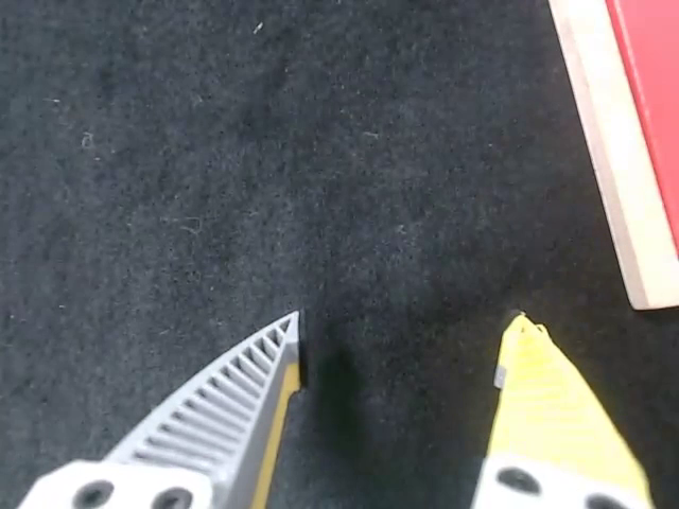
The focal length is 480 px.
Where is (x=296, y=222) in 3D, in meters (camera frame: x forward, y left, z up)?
(0.141, 0.009, 0.008)

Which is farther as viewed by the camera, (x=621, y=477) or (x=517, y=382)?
(x=517, y=382)

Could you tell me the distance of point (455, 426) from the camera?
131mm

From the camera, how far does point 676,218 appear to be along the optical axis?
123 mm

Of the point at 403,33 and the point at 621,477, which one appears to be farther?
the point at 403,33

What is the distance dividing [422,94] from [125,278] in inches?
4.07

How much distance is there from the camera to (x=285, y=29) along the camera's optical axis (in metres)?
0.148

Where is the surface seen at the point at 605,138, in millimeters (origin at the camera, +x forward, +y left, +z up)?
(129, -74, 29)

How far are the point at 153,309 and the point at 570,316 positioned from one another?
11.8 centimetres

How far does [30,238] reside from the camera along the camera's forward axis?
0.150m

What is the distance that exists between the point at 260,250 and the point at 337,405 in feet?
0.162

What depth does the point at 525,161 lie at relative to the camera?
13.6 cm

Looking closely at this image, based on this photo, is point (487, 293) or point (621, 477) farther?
point (487, 293)

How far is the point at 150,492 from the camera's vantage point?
0.070 metres

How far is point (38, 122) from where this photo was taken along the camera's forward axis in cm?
15.4

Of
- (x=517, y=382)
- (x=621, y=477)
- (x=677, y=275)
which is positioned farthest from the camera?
(x=677, y=275)

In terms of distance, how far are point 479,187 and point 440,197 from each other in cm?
1.1

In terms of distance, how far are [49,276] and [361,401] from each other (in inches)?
3.99

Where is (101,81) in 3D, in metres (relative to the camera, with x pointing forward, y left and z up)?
(0.153, 0.072, 0.053)

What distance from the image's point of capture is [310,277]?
0.139 metres

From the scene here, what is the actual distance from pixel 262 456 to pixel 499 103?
11.1 cm

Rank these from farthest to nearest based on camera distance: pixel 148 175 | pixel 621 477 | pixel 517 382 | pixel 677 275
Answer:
pixel 148 175
pixel 677 275
pixel 517 382
pixel 621 477

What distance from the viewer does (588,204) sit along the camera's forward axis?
0.435ft
